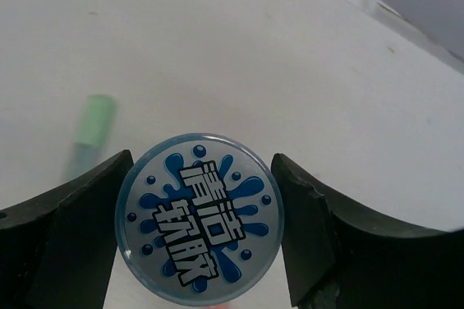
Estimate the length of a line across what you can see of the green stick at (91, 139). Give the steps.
Actual size ≈ 2.9 cm
Opposite edges: (76, 134), (105, 144)
Size in pixels = √((105 − 76)² + (144 − 134)²) = 31 px
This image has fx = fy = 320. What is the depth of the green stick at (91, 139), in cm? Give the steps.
Depth = focal length × actual size / size in pixels = 320 × 2.9 / 31 = 29.9 cm
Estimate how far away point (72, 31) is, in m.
0.31
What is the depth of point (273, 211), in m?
0.12
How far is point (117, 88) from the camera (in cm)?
30.5
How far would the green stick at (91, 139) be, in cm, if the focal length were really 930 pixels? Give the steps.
Depth = focal length × actual size / size in pixels = 930 × 2.9 / 31 = 87.0 cm
